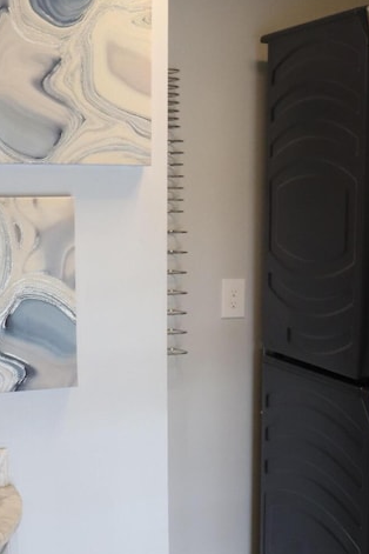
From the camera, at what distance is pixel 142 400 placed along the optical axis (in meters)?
2.21

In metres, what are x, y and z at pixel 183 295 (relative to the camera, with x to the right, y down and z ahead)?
(0.00, 0.06, 3.20)

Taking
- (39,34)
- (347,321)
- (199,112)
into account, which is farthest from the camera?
(199,112)

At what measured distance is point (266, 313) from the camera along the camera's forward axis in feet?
10.0

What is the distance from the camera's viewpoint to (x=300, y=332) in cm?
283

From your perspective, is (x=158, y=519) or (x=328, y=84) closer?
(x=158, y=519)

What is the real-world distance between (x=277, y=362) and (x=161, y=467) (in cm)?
82

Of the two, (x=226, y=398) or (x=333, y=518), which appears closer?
(x=333, y=518)

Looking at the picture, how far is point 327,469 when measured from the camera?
8.76ft

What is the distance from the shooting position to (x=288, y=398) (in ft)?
9.50

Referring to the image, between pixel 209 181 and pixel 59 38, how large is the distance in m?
1.24

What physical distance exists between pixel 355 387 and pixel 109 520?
75 centimetres

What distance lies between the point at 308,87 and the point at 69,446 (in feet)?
4.11

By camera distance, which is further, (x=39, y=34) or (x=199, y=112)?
(x=199, y=112)

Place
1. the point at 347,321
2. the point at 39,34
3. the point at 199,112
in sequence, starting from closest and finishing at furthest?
1. the point at 39,34
2. the point at 347,321
3. the point at 199,112

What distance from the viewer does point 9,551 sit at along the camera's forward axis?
6.85ft

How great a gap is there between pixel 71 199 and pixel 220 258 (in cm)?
121

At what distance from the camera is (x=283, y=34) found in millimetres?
2934

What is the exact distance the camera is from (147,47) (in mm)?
2106

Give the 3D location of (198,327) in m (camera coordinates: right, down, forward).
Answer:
(0.04, 0.17, 3.22)

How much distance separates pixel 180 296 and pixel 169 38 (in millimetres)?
807

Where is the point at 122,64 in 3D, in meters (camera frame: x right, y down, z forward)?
(-0.13, -0.44, 2.09)

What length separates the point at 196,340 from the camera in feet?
10.6
